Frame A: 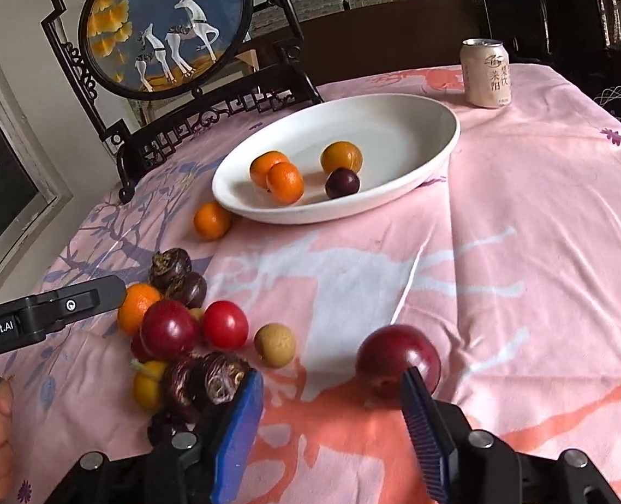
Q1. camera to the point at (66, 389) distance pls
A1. 0.236 m

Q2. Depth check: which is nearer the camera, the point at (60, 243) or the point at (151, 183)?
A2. the point at (151, 183)

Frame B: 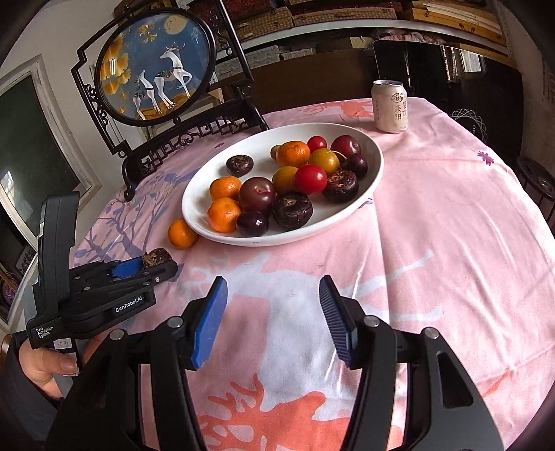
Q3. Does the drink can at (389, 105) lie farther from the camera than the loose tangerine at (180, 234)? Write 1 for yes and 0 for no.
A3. 1

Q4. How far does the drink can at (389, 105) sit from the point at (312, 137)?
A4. 0.154 m

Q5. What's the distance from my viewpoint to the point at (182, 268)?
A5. 0.218 m

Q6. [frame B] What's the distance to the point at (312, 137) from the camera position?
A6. 0.277 m

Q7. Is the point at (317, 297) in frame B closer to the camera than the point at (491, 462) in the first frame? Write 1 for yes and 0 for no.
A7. 0

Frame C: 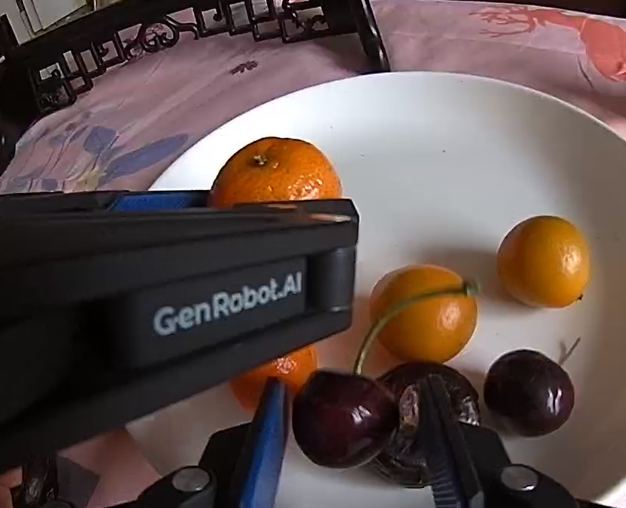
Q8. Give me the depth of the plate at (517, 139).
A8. 0.236 m

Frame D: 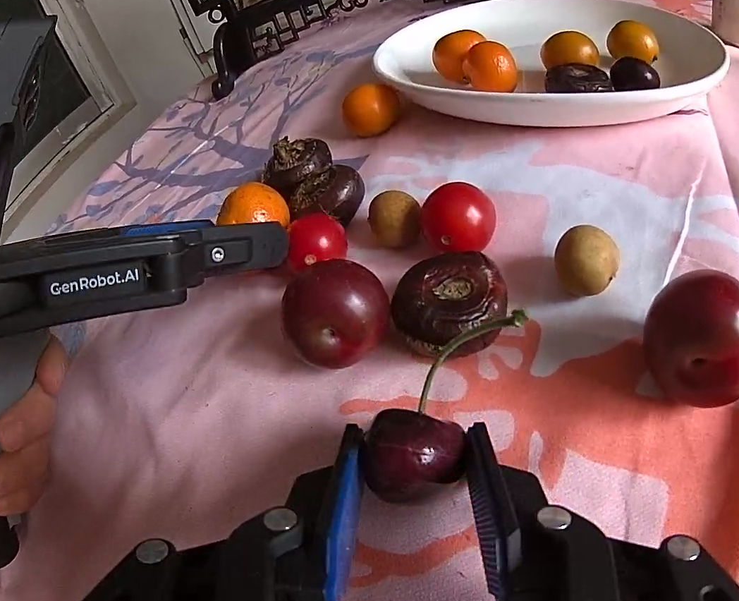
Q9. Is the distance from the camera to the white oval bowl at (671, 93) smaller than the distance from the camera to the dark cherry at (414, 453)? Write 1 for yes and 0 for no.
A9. 0

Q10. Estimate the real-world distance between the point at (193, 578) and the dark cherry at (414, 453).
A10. 0.060 m

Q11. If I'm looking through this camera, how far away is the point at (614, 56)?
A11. 0.225 m

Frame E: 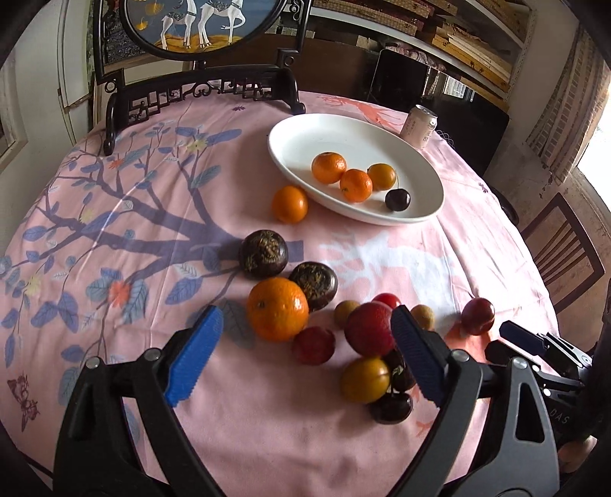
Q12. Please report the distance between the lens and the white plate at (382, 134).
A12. 0.374 m

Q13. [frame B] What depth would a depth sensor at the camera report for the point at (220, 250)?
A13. 0.220 m

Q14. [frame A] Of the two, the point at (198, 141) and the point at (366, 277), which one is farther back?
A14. the point at (198, 141)

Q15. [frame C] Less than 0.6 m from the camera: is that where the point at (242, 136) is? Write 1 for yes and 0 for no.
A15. 1

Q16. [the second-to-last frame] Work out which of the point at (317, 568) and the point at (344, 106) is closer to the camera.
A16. the point at (317, 568)

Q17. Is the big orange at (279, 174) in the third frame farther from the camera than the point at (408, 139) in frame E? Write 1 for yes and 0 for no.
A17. 0

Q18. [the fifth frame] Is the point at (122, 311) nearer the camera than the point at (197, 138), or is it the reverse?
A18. the point at (122, 311)

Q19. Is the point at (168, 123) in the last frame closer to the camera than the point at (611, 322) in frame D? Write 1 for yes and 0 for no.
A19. 0

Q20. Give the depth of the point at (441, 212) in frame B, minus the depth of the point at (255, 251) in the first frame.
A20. -0.114 m

